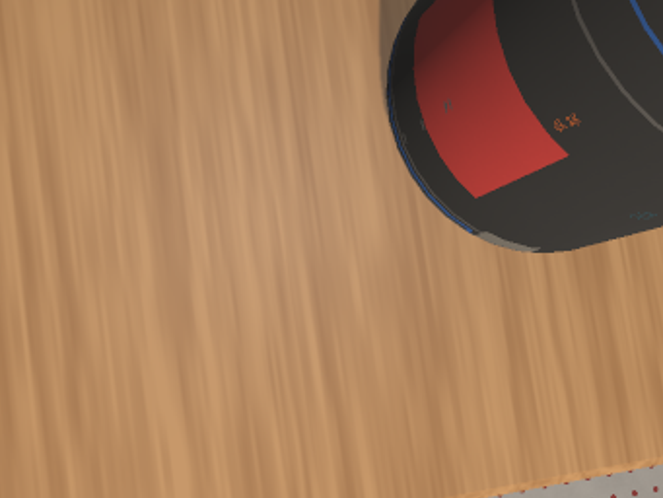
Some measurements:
Where along the depth axis is the surface at (x=10, y=166), counting from the camera? Roughly is fine. Use a full sentence.
The surface at (x=10, y=166) appears at a camera distance of 20 centimetres.
How far away from the viewer does the surface at (x=387, y=57) sit? Roughly is fine. Use a full sentence.
Looking through the camera, the surface at (x=387, y=57) is about 22 centimetres away.
Checking: how far is the surface at (x=140, y=312) from my camera right now? Roughly is fine. Use a full sentence.
Seen from the camera, the surface at (x=140, y=312) lies at a depth of 20 centimetres.
In terms of depth, which comes first from the camera: the surface at (x=576, y=226) or the surface at (x=434, y=288)? Use a full sentence.
The surface at (x=576, y=226) and the surface at (x=434, y=288) differ in depth, and the closer of them is the surface at (x=576, y=226).
How far into the scene is the surface at (x=465, y=47), counting from the camera? Roughly is fine. Use a full sentence.
Along the camera's viewing axis, the surface at (x=465, y=47) is 17 centimetres out.
Any idea how far the surface at (x=434, y=288) is from the surface at (x=140, y=312)? Roughly is fine. Use a full sentence.
Measured in 3D, the distance from the surface at (x=434, y=288) to the surface at (x=140, y=312) is 6 centimetres.
Could you estimate how far the surface at (x=382, y=205) is from the camera? Roughly is fine. Use a full sentence.
From the viewpoint of this photo, the surface at (x=382, y=205) is 21 centimetres away.
